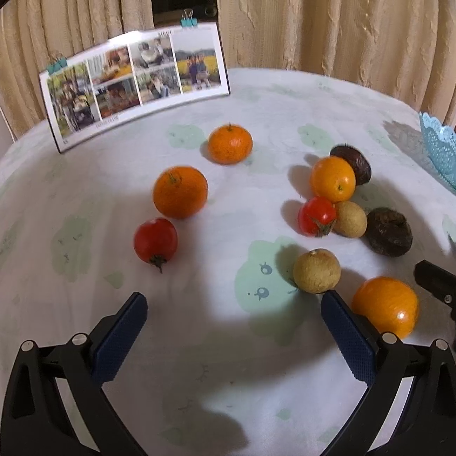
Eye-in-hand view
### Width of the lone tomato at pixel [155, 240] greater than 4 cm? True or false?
false

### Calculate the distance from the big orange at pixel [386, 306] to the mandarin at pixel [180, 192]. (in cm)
It's about 13.7 cm.

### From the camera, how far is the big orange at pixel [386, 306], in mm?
Depth: 83 mm.

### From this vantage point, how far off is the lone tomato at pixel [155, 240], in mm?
Approximately 118 mm.

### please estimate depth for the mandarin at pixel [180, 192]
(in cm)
13.4 cm, roughly.

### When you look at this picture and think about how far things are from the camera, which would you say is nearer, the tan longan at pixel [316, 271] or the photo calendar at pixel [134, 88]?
The tan longan is the nearer one.

